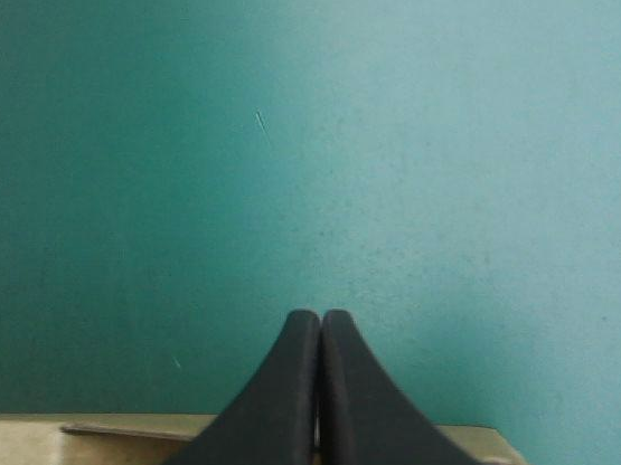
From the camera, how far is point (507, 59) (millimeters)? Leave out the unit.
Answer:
303
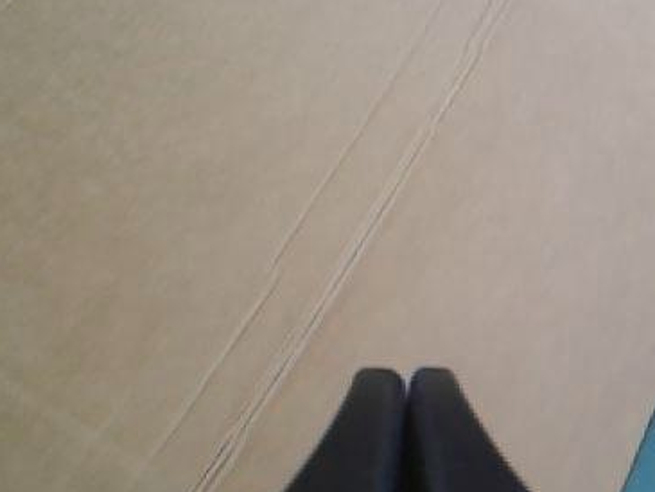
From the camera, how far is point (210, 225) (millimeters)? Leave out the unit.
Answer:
290
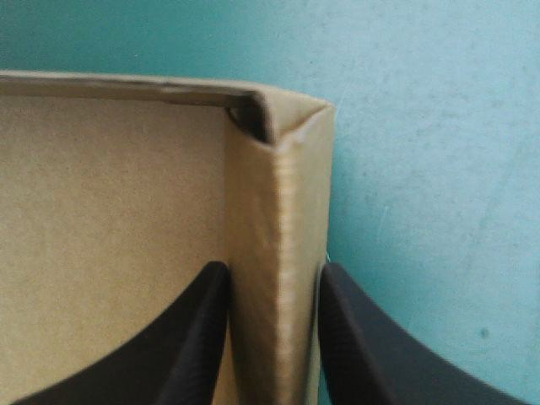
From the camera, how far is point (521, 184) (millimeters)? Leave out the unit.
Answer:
187
